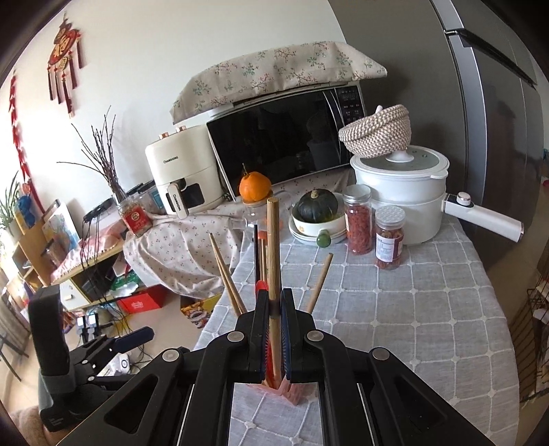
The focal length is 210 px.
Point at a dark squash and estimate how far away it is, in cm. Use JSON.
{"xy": [317, 206], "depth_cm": 47.9}
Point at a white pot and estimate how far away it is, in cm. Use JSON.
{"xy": [408, 180], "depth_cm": 31.4}
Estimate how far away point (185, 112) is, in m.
0.408
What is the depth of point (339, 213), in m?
0.484
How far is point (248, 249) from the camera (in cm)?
58.2
